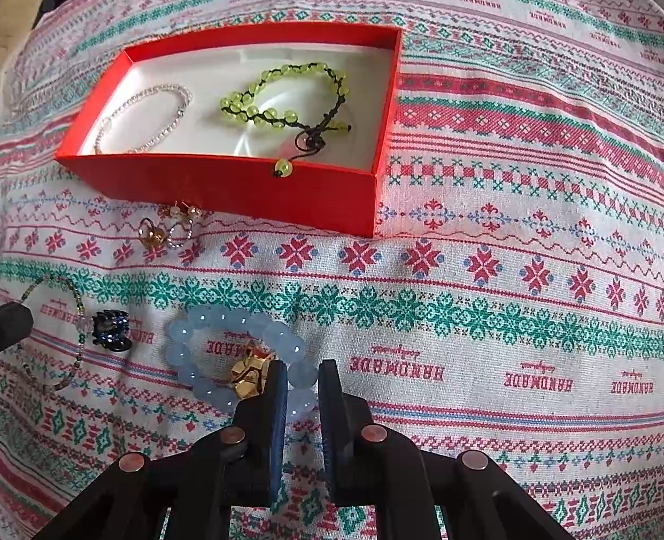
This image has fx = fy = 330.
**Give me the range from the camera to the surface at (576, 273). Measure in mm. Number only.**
145

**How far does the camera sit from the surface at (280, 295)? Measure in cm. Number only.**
16.5

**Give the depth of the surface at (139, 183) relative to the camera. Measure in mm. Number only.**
164

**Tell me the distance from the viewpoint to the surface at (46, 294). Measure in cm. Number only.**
17.4

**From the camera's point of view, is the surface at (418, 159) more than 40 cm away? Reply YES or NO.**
NO.

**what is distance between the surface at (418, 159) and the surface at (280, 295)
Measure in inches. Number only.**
4.4

